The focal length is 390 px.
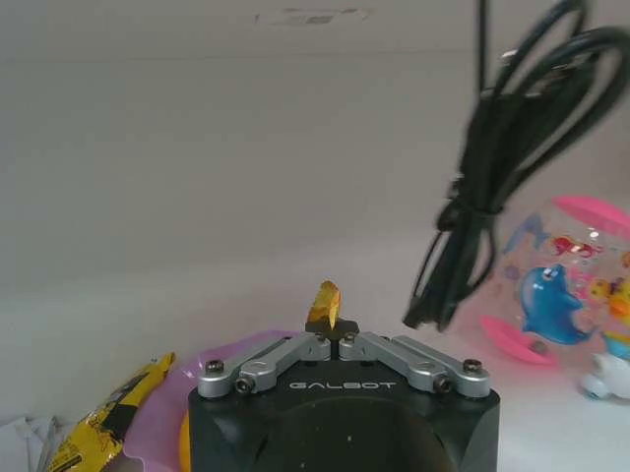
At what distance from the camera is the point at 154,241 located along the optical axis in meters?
0.40

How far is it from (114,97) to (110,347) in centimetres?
25.6

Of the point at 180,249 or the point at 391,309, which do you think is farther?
the point at 391,309

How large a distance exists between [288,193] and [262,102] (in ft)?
0.33

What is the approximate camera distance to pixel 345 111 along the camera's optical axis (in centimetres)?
43.3

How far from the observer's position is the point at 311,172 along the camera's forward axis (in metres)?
0.43

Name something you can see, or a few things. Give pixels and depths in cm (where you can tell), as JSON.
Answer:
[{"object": "yellowish crumpled scrap", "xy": [325, 304]}, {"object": "pink dolphin toy", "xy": [551, 296], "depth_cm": 42.2}, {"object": "black cable", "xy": [487, 188]}]

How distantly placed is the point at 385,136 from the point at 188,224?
24.5cm

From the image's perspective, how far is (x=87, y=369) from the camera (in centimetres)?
40.2

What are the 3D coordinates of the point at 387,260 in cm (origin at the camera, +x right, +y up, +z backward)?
(9.4, -2.5, -47.2)

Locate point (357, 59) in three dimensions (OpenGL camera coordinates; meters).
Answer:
(0.053, 0.202, -0.429)

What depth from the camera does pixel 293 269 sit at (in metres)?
0.45

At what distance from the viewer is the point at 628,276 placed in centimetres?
40.1

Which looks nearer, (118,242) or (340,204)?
(118,242)

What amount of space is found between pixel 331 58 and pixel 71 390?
44.8 cm

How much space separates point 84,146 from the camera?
365 mm

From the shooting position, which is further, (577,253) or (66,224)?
(577,253)

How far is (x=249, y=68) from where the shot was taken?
396 mm
